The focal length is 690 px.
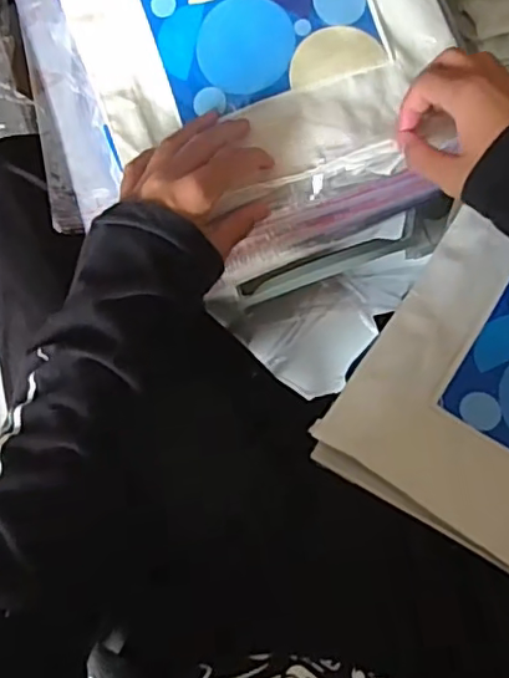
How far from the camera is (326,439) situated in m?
0.42

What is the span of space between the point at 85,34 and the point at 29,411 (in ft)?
0.91

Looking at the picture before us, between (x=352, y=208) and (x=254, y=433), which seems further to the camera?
(x=352, y=208)

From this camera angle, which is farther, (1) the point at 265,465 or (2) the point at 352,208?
(2) the point at 352,208

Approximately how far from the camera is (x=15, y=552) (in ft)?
1.12

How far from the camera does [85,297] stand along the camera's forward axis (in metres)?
0.39

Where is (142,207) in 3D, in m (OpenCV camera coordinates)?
(-0.066, -0.080, 0.406)

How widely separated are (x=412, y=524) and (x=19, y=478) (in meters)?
0.21

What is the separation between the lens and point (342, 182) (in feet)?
1.54

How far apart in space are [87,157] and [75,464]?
9.40 inches

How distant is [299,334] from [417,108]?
569 mm

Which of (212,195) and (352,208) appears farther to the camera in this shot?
(352,208)

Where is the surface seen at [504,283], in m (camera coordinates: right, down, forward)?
(0.165, -0.039, 0.454)

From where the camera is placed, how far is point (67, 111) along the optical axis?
0.49 metres

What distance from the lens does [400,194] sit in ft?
1.62

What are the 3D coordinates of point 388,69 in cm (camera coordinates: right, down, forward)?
(9.3, -18.7, 45.8)

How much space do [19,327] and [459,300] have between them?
0.29m

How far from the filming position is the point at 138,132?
0.48m

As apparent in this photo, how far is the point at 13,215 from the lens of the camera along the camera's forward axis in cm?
48.9

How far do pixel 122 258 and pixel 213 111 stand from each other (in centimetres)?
14.6

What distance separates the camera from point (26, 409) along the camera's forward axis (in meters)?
0.38
